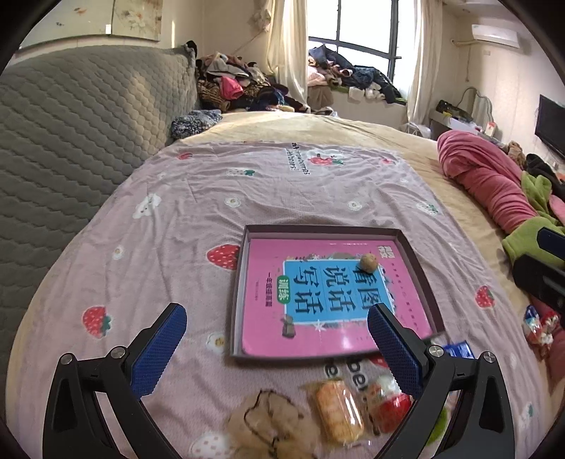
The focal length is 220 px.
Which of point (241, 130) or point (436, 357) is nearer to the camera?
point (436, 357)

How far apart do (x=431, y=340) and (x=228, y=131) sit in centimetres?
108.5

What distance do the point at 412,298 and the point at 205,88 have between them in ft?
5.728

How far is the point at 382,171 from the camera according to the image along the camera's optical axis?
636mm

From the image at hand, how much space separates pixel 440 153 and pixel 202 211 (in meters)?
0.992

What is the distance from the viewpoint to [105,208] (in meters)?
0.431

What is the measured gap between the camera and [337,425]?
164 millimetres

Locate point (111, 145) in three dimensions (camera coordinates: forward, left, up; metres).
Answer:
(0.533, 0.578, 0.334)

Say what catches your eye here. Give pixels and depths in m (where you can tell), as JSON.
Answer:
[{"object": "shallow dark box", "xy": [317, 228], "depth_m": 0.392}, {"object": "red-and-white egg", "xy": [388, 398], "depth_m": 0.165}, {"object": "grey quilted headboard", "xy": [71, 141]}, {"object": "brownish crinkled wrapper", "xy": [271, 424], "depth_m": 0.158}, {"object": "walnut", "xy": [368, 263], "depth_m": 0.334}, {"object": "biscuit pack", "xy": [337, 411], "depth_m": 0.177}]

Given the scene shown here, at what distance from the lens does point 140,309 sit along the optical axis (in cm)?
27.2

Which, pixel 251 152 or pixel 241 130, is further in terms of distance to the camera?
pixel 241 130

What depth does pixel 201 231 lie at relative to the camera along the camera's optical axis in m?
0.402

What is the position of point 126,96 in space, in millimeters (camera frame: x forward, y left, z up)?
(553, 599, 571)

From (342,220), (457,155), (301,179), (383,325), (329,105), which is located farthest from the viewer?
(329,105)

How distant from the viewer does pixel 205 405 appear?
7.47 inches

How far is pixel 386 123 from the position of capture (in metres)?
2.307

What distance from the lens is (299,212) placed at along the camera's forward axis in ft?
1.433

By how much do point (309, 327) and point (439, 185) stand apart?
0.753 metres
